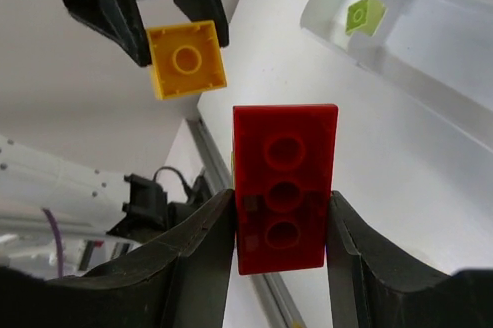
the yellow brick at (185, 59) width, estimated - 3.2 cm
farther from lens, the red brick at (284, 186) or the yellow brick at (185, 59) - the yellow brick
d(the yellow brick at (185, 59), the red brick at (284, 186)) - 9.0 cm
